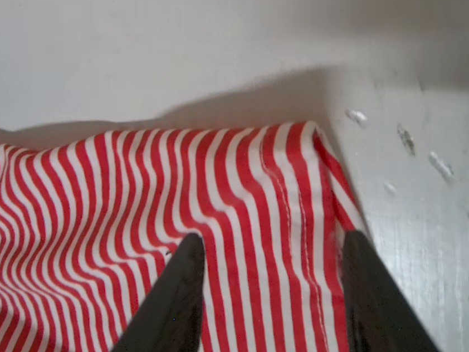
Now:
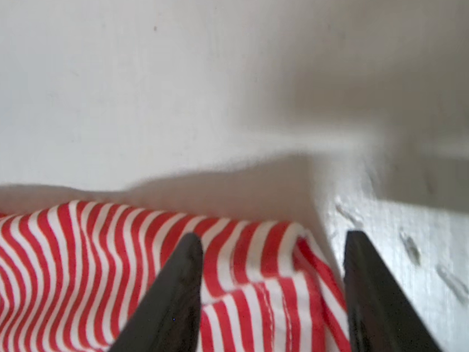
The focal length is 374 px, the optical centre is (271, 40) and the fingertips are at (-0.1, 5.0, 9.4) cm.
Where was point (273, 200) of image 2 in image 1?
[292, 110]
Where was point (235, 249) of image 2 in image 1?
[258, 151]
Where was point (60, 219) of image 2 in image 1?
[97, 146]
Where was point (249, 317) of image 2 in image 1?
[268, 216]
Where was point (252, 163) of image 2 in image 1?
[273, 81]
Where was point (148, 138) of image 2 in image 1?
[181, 67]
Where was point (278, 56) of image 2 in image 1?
out of view
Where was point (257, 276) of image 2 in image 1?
[277, 176]
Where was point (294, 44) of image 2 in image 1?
out of view
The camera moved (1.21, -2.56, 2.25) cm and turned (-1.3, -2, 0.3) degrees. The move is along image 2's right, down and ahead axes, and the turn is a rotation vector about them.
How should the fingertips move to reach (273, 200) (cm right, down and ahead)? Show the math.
In image 1: (292, 110)
Lens distortion: small
With the camera's turn undone = (292, 110) rotated by (1.3, 2, -0.3) degrees = (305, 101)
Parallax in y = 101 - 200 = -99 px
Pixels from centre = 101 - 40 = 61 px
Depth = (focal length * move down - pixels from centre * move ahead) / parallax = (374 * (-2.56) - 61 * 2.25) / (-99) = (-957.44 - 137.25) / (-99) = -1094.69 / (-99) = 11.1 cm
Right of the camera: about 0.0 cm
Down from the camera: about 4.4 cm
From the fingertips = (right, down, depth) - fingertips = (0.0, 4.4, 11.1) - (-0.1, 5.0, 9.4) = (0.1, -0.6, 1.7) cm
Between the fingers? no
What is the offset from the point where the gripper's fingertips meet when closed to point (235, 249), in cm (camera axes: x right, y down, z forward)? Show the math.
In image 1: (258, 151)
Lens distortion: small
With the camera's turn undone = (258, 151) rotated by (1.3, 2, -0.3) degrees = (272, 142)
Parallax in y = 142 - 249 = -107 px
Pixels from centre = 142 - 40 = 102 px
Depth = (focal length * move down - pixels from centre * move ahead) / parallax = (374 * (-2.56) - 102 * 2.25) / (-107) = (-957.44 - 229.5) / (-107) = -1186.94 / (-107) = 11.1 cm
Right of the camera: about -1.1 cm
Down from the camera: about 5.8 cm
From the fingertips = (right, down, depth) - fingertips = (-1.1, 5.8, 11.1) - (-0.1, 5.0, 9.4) = (-1.0, 0.8, 1.7) cm
Between the fingers? maybe
